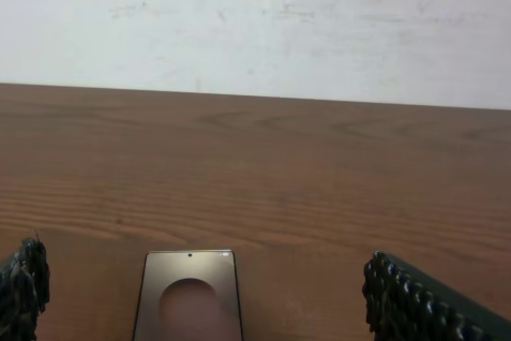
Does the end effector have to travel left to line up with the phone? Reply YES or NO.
YES
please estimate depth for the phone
26.9cm
